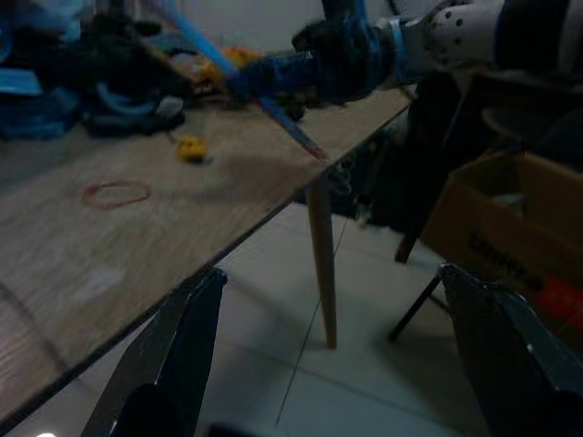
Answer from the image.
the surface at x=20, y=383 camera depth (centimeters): 16
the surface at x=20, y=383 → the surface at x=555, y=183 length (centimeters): 104
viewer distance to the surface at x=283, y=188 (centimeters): 34
